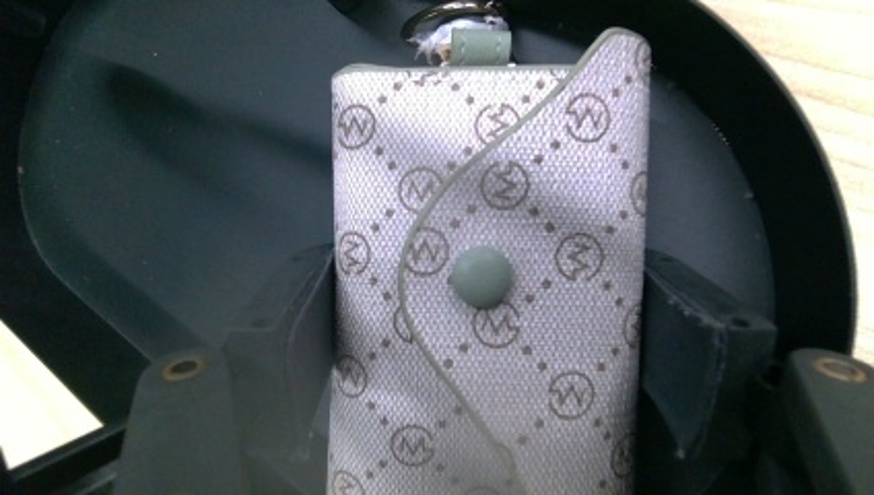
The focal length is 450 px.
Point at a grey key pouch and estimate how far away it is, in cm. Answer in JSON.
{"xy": [491, 300], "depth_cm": 7.6}
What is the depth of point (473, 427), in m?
0.079
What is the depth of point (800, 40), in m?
0.101
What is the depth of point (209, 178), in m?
0.156
